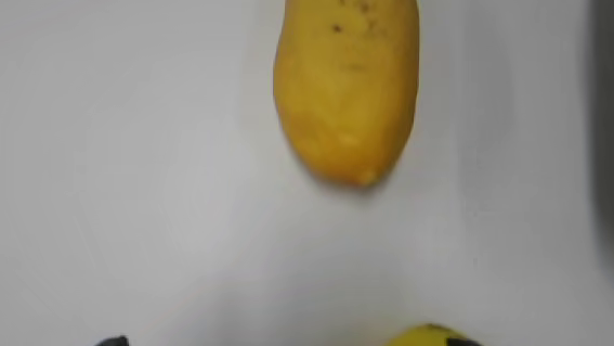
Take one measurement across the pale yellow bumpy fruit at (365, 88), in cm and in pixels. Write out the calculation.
True size ≈ 5.7 cm
Edge pixels: (274, 88), (417, 88)
Size in pixels = 417 − 274 = 143 px
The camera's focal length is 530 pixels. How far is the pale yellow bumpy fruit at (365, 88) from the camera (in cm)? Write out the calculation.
Distance = focal length × true size ÷ size in pixels = 530 × 5.7 ÷ 143 = 21.1 cm
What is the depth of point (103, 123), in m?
0.248
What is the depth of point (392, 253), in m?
0.240
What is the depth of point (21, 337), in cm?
23.9
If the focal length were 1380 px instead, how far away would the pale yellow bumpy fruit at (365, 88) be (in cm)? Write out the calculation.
Distance = focal length × true size ÷ size in pixels = 1380 × 5.7 ÷ 143 = 55.0 cm
